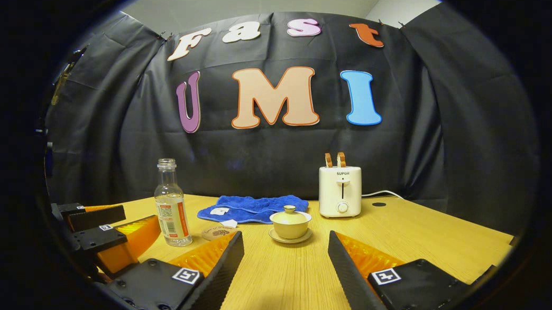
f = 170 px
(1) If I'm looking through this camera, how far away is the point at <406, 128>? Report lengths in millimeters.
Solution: 595mm
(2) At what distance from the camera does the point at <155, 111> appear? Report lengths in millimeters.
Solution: 790mm
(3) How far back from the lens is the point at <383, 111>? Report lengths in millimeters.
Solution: 621mm
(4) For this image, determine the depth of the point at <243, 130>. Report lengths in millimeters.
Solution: 717mm
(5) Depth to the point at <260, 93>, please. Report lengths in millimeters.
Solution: 688mm
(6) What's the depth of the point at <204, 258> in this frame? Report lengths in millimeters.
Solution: 89mm
